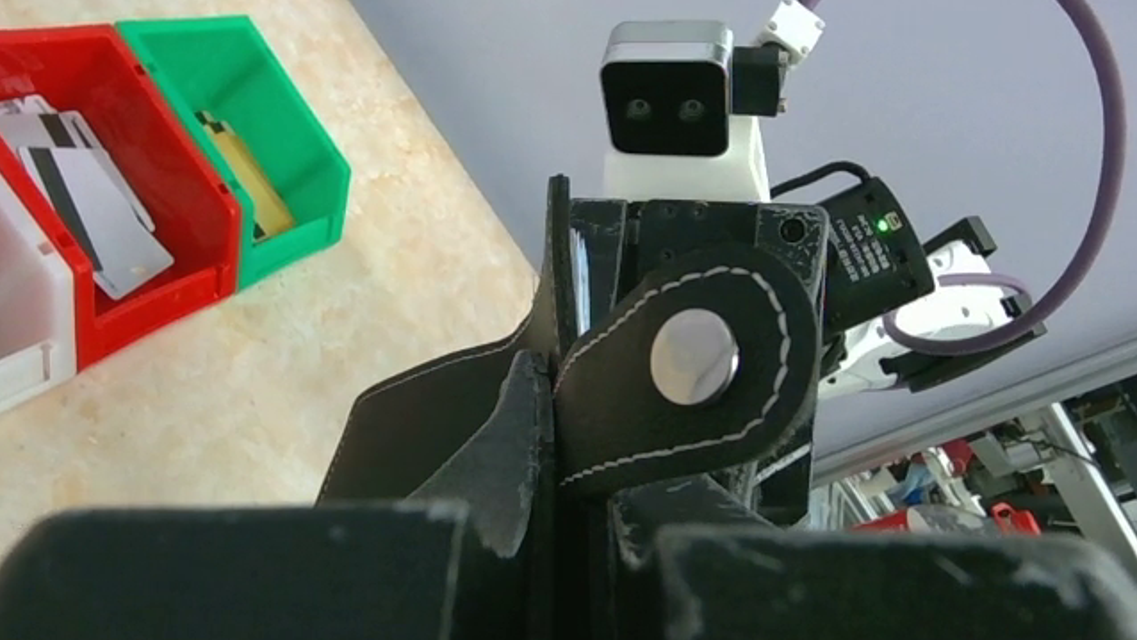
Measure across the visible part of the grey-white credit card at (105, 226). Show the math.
Actual size ≈ 9.9 cm
Edges: (53, 148), (144, 284)
Size in pixels = √((144 − 53)² + (284 − 148)²) = 164 px
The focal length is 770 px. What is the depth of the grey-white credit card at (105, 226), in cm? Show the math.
Depth = focal length × actual size ÷ size in pixels = 770 × 9.9 ÷ 164 = 46.5 cm
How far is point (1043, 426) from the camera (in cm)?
101.5
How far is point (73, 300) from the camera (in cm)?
39.1
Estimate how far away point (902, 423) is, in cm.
90.4
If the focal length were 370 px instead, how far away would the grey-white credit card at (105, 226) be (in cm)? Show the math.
Depth = focal length × actual size ÷ size in pixels = 370 × 9.9 ÷ 164 = 22.3 cm
